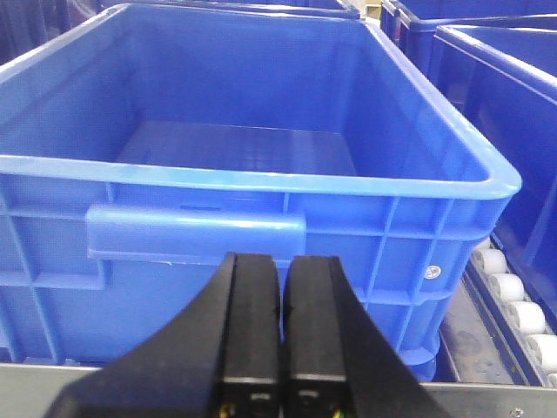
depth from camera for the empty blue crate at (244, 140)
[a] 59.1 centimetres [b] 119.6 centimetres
a
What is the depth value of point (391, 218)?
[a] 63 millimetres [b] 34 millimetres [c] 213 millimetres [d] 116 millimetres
c
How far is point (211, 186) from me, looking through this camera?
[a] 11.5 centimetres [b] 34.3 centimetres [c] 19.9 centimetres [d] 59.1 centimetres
c
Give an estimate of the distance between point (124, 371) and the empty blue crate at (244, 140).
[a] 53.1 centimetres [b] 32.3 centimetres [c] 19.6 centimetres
a
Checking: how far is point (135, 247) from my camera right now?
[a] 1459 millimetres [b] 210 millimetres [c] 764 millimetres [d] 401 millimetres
b
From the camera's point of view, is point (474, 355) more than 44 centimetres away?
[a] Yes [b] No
b
